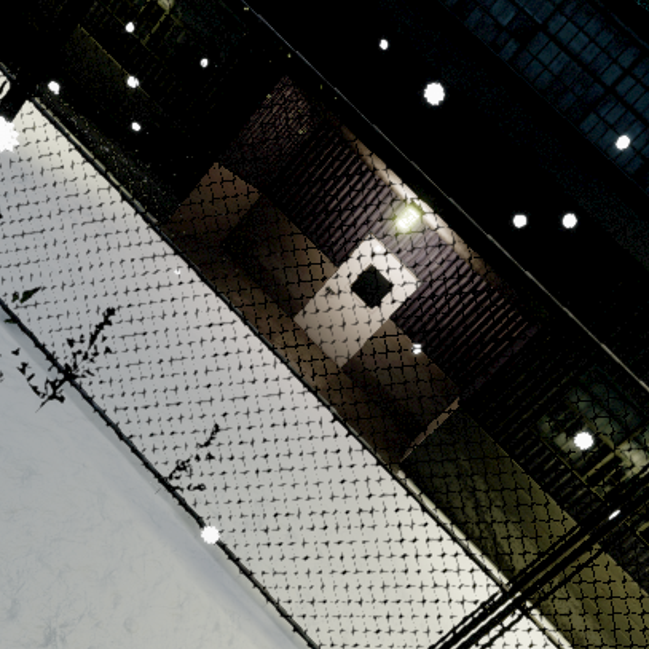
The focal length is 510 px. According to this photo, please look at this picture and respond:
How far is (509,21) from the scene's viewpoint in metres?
8.34

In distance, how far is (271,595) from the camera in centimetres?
384

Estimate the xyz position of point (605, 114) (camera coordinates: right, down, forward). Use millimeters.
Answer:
(4347, -3195, 7867)

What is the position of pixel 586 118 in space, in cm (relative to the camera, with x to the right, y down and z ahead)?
(408, -314, 795)

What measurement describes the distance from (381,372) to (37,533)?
817 centimetres

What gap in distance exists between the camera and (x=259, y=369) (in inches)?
300

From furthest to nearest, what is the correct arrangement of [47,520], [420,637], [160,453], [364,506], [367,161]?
[367,161] → [364,506] → [420,637] → [160,453] → [47,520]

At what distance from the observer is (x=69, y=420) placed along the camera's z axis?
13.1ft

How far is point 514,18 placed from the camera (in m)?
8.32

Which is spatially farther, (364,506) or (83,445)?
(364,506)

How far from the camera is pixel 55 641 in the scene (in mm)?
2554

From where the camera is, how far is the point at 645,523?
744 cm

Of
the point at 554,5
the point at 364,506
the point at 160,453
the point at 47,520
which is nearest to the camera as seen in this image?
the point at 47,520

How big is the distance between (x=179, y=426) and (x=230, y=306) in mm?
1671

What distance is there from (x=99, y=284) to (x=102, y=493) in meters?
3.23

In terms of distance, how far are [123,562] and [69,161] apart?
762 centimetres

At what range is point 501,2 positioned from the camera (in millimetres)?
8383

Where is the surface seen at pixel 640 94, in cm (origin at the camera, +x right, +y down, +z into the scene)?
(481, -344, 773)

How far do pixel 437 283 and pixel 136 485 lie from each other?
775 centimetres

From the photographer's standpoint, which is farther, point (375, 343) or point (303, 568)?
point (375, 343)

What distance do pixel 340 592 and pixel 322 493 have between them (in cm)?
145

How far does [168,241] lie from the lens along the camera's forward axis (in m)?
4.05

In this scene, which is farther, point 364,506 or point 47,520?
point 364,506
